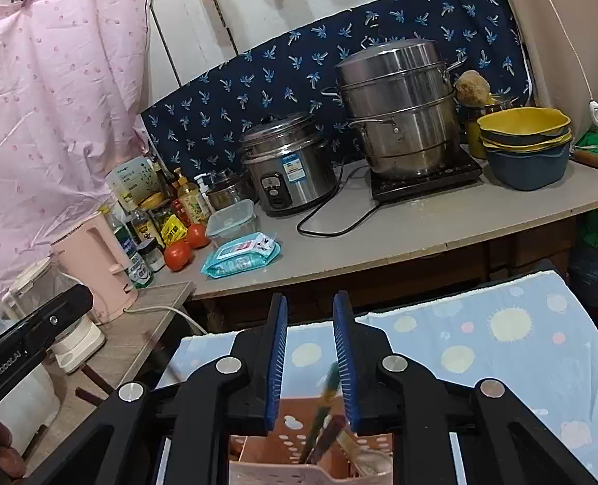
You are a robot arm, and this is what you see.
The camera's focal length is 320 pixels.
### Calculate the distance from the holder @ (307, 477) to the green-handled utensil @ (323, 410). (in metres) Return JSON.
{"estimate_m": 0.060}

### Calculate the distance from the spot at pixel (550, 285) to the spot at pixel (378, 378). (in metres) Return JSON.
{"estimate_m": 0.475}

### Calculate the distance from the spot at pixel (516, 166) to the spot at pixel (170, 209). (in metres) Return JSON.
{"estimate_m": 1.033}

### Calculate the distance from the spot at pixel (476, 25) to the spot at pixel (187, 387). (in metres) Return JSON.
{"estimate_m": 1.118}

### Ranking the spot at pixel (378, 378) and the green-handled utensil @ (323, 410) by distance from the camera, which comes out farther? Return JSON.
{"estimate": "green-handled utensil @ (323, 410)"}

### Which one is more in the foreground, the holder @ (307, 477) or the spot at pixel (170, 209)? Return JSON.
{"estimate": "holder @ (307, 477)"}

